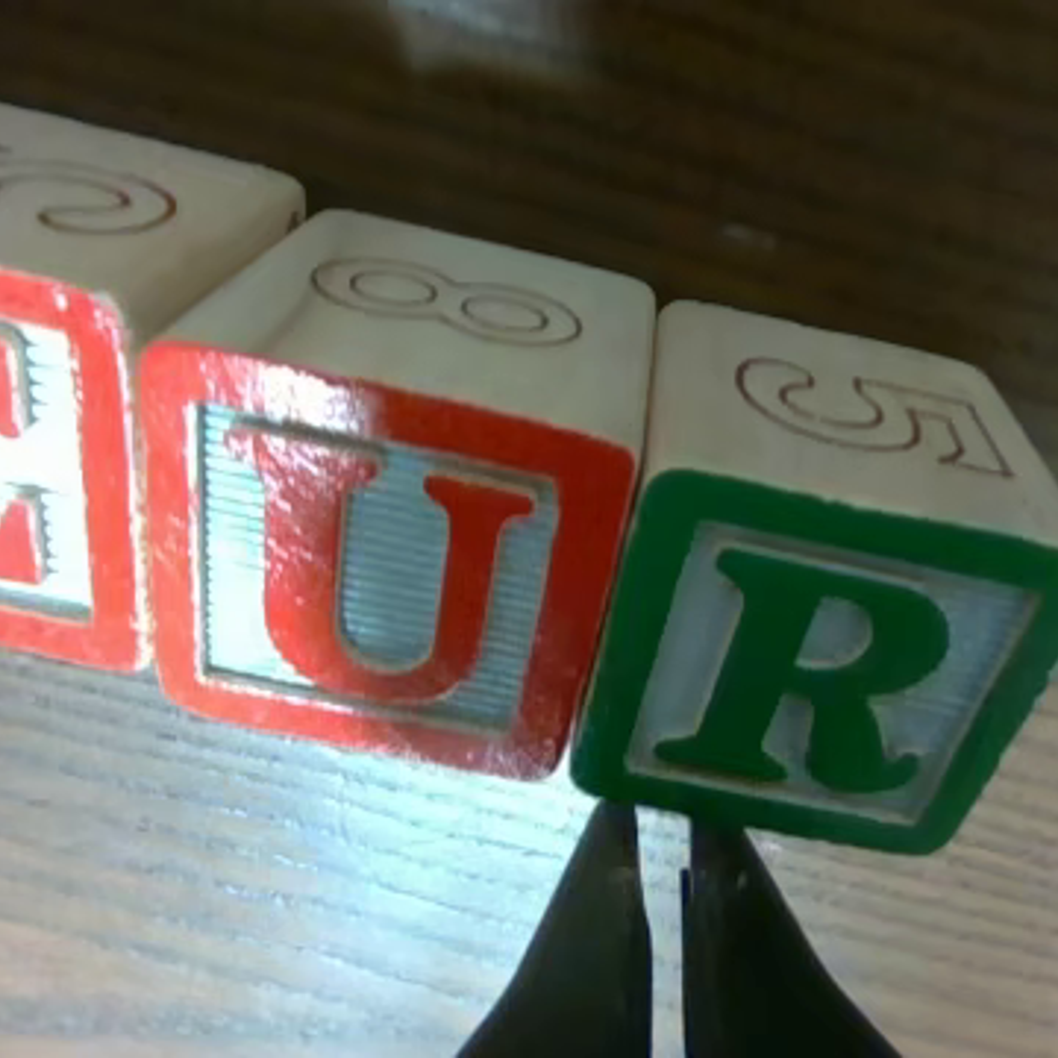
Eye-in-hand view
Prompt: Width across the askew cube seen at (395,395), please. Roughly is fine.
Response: It's about 1 inch across.

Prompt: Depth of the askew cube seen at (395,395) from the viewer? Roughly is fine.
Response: 2 inches from the camera.

